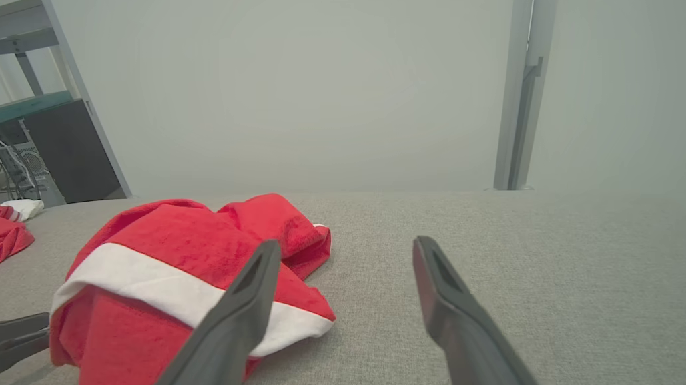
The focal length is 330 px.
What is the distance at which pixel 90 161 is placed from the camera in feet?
4.975

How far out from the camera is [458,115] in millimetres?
662

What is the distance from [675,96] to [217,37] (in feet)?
2.800

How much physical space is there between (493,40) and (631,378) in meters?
0.574

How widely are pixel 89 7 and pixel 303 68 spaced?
470mm

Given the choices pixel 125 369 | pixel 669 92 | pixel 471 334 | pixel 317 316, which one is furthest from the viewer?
pixel 669 92

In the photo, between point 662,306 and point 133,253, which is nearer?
point 133,253

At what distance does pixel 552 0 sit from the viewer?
561 millimetres

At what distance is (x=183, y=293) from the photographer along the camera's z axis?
0.177 meters

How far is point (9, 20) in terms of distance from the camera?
82.1cm

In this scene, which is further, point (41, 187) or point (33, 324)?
point (41, 187)

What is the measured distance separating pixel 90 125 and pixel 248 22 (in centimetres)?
132.1

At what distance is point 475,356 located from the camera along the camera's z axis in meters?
0.065

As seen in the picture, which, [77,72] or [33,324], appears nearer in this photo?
[33,324]

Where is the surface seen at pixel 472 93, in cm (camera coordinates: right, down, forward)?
(24.6, -18.7, 64.1)

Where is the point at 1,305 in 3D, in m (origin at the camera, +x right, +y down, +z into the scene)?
(-0.328, 0.108, 0.296)

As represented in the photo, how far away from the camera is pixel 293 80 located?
2.259 feet

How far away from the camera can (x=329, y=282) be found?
27.8cm

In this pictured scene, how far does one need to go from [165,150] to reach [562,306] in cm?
84.9

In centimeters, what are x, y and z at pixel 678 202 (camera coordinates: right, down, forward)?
(38.4, 1.1, 36.5)

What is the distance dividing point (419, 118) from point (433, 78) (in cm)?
7.9

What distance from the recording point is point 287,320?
0.648ft

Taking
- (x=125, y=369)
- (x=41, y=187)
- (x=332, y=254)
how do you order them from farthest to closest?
(x=41, y=187) > (x=332, y=254) > (x=125, y=369)
